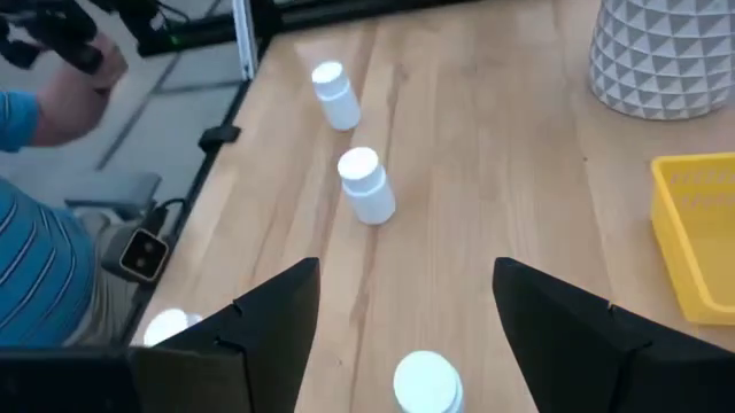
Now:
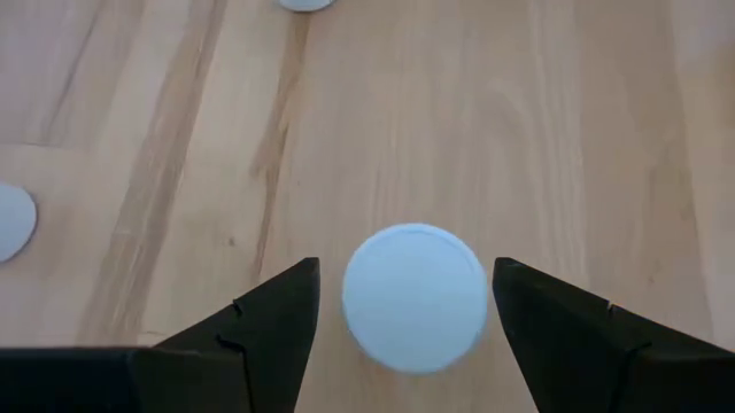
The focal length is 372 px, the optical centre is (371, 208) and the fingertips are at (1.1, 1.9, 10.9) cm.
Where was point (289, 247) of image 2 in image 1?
[372, 366]
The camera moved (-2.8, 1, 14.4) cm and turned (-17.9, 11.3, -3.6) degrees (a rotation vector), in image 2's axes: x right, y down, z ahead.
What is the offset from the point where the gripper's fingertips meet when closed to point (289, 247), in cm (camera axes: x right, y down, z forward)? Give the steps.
In image 1: (372, 366)
Lens distortion: small
Corrected for the turn = (372, 366) rotated by (17.9, -11.3, 3.6) degrees = (294, 240)
Shift in y = 240 - 247 = -7 px, too small to triangulate
Estimated depth ≈ 16.6 cm
Right of the camera = (x - centre x) · depth / focal length = (289 - 371) · 16.6 / 372 = -3.7 cm
Down from the camera = (y - centre y) · depth / focal length = (247 - 208) · 16.6 / 372 = 1.7 cm
Offset = (right, down, depth) - fingertips = (-3.7, 1.7, 16.6) - (1.1, 1.9, 10.9) = (-4.8, -0.2, 5.7) cm
If I closed now, would that point be between the fingertips? no
